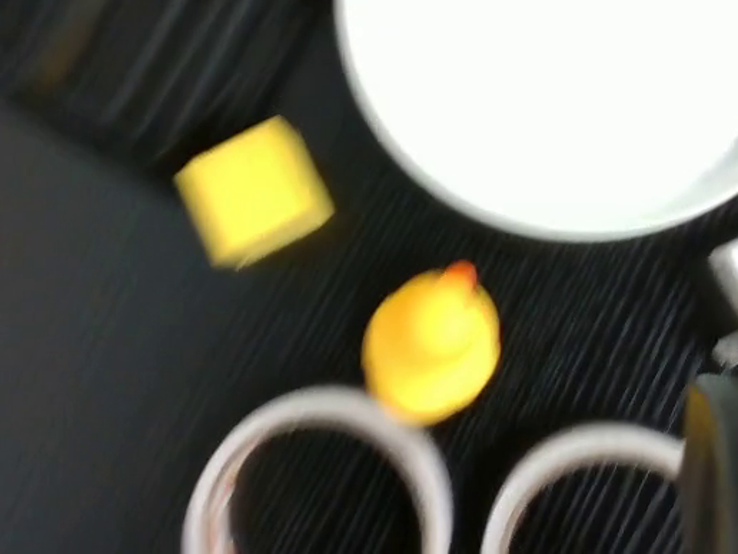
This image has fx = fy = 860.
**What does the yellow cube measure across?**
5.4 centimeters.

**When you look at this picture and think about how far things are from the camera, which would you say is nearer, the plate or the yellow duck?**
The yellow duck.

